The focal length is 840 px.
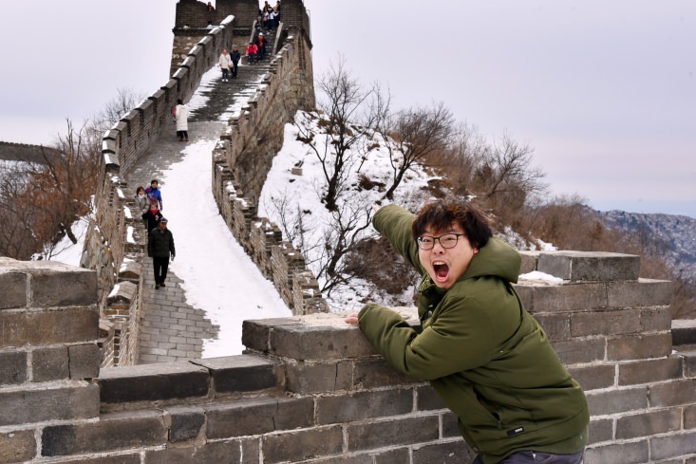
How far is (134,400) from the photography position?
3.75 meters

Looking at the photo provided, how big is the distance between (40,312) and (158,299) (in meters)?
13.0

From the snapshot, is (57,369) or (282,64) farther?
(282,64)

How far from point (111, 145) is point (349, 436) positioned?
735 inches

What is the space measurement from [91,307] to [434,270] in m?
1.44

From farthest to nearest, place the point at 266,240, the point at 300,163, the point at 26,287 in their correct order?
the point at 300,163 > the point at 266,240 > the point at 26,287

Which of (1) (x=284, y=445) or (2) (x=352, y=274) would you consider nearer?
(1) (x=284, y=445)

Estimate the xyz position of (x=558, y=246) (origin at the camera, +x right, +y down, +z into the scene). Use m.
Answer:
(10.35, 0.70, 41.46)

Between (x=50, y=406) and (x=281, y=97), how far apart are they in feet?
104

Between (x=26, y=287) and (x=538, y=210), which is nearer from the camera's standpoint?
(x=26, y=287)

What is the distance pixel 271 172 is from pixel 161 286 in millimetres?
16481

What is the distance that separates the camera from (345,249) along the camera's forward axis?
28.8 metres

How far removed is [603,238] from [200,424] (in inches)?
1680

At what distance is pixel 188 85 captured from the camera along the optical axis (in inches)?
1207

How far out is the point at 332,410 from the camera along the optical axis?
4079mm

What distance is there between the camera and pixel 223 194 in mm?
20508

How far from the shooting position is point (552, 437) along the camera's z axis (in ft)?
11.2

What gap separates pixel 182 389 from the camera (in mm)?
3863

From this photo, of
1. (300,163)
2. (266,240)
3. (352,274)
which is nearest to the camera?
(266,240)

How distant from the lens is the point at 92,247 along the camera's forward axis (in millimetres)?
23790

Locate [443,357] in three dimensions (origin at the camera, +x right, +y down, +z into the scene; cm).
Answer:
(38, 50, 338)

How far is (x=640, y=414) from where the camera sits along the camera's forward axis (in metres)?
5.07

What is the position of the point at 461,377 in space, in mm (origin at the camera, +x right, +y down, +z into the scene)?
(482, 614, 3562)
